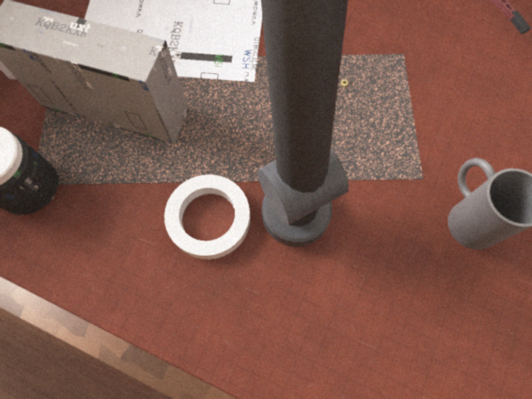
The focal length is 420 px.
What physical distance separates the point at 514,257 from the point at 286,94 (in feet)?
1.434

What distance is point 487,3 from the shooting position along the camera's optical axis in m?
0.713

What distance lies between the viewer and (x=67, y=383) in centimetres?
82.7

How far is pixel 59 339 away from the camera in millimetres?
1198

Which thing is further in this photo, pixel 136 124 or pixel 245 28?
pixel 245 28

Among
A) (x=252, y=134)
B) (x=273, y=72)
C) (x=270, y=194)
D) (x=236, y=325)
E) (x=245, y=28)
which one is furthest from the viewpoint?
(x=245, y=28)

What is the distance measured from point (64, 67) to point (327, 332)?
1.514 feet

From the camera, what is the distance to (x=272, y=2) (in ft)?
0.797

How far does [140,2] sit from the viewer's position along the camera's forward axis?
0.717 metres

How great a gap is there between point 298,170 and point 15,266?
1.378 feet

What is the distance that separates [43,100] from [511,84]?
2.354 ft

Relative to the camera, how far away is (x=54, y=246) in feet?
1.878

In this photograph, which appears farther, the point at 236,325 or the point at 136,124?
the point at 136,124

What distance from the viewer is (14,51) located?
1.675ft

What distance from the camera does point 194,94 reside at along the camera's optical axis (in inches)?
25.71

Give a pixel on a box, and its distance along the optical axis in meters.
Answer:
(93, 70), 0.492 meters

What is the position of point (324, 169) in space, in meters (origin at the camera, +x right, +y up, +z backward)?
(0.058, 0.029, -0.415)

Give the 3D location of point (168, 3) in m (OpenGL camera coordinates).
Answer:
(-0.167, 0.334, -0.716)
